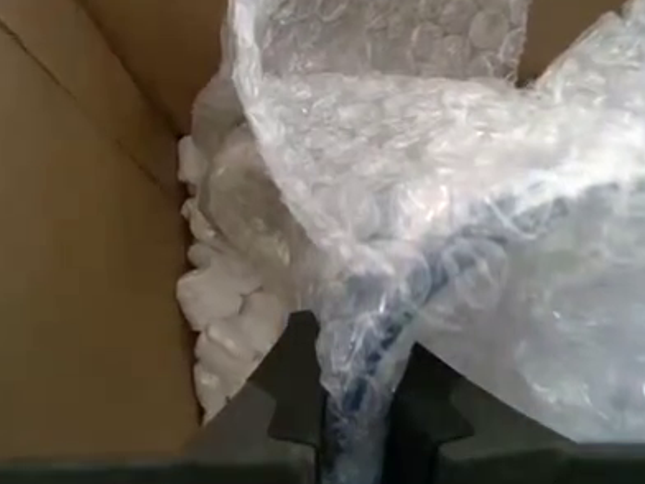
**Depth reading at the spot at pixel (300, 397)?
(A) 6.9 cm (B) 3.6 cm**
(A)

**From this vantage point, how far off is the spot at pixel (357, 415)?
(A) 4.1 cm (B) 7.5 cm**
(B)

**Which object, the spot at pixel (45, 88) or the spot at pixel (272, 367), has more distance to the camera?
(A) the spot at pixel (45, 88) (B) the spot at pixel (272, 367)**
(A)

